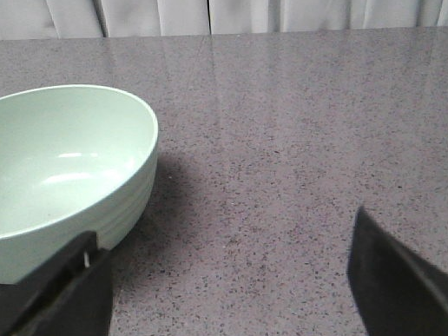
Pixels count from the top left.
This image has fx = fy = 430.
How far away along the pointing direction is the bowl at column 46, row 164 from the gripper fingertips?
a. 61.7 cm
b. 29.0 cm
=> b. 29.0 cm
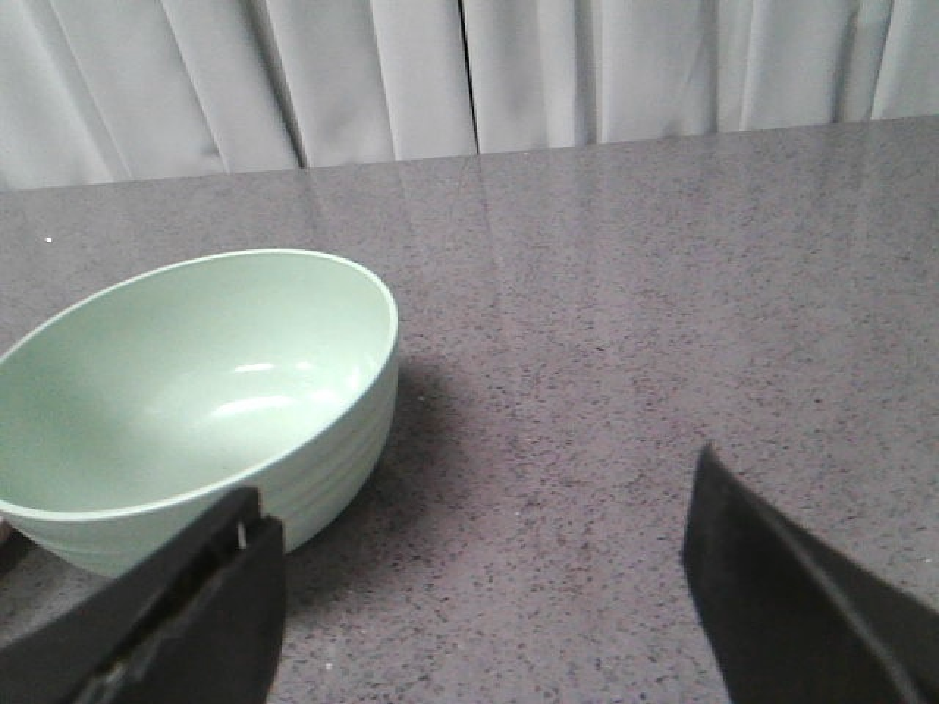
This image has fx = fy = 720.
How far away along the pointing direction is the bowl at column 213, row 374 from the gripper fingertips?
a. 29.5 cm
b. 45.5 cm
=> a. 29.5 cm
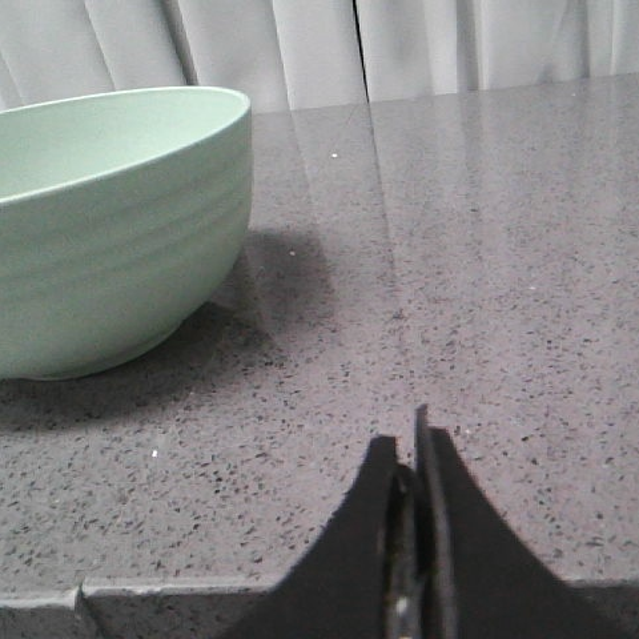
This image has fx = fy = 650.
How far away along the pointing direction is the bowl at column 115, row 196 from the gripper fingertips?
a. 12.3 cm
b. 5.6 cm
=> a. 12.3 cm
